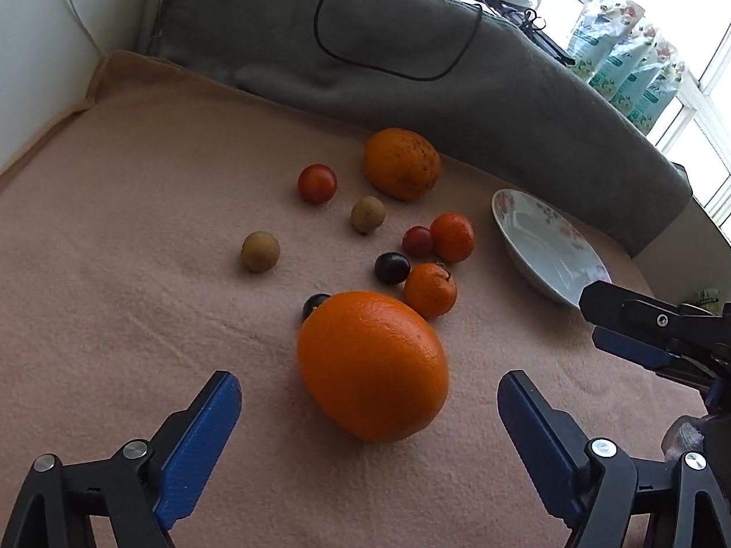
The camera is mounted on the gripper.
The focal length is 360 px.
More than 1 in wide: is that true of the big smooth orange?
Yes
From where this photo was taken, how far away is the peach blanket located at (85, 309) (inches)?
5.7 in
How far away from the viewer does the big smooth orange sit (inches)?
5.5 in
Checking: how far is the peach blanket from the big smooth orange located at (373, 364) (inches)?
6.0 in
